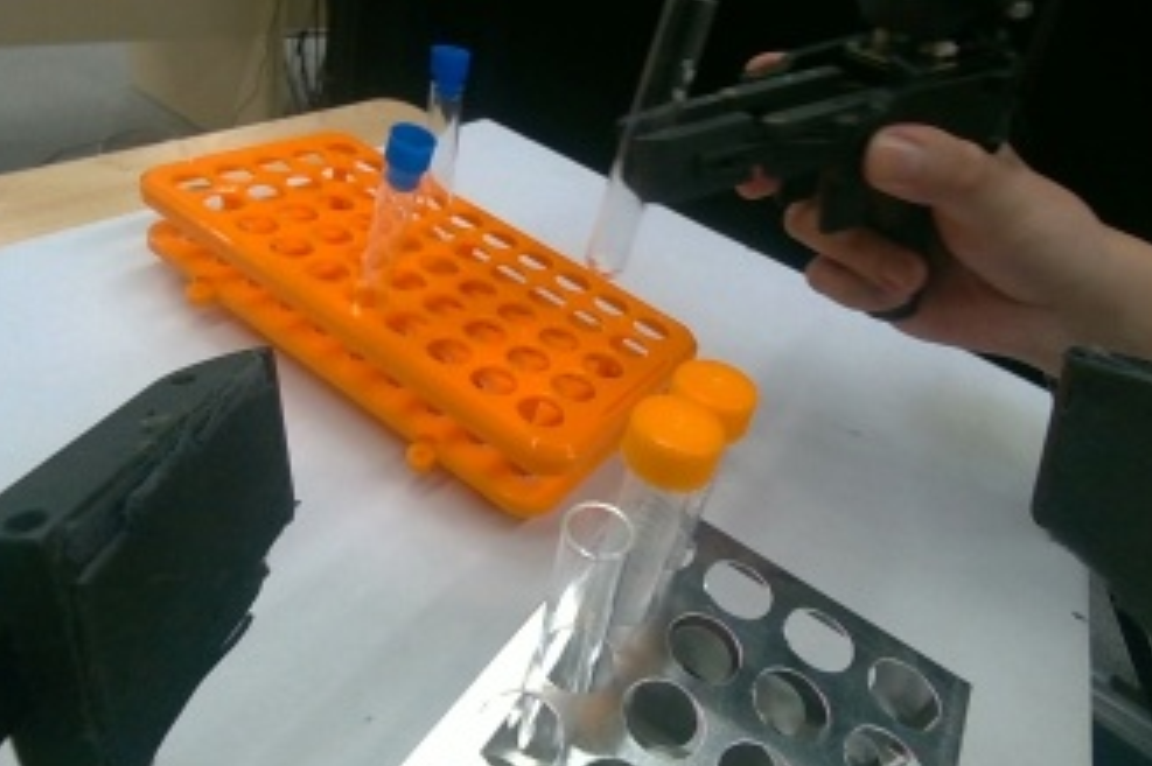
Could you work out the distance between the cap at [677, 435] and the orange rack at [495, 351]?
154 mm

